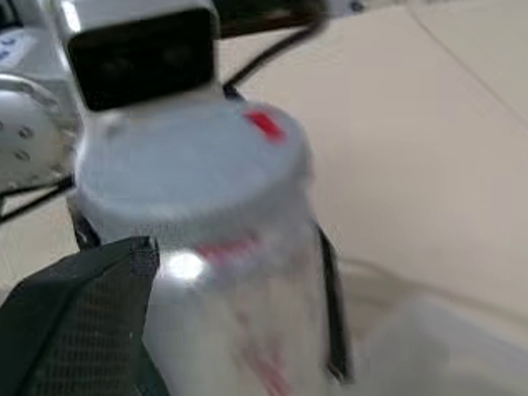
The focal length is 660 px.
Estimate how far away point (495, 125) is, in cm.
50.8
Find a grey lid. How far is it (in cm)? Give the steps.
Pixel: (189, 173)
Edges: (74, 197), (306, 152)
Apparent span = sqrt((306 - 74)^2 + (197 - 152)^2) = 236 px
Physical span: about 5.3 cm
Depth = focal length * physical span / apparent span = 660 * 5.3 / 236 = 14.8 cm
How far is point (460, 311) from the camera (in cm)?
34.6
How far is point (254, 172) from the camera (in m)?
0.14
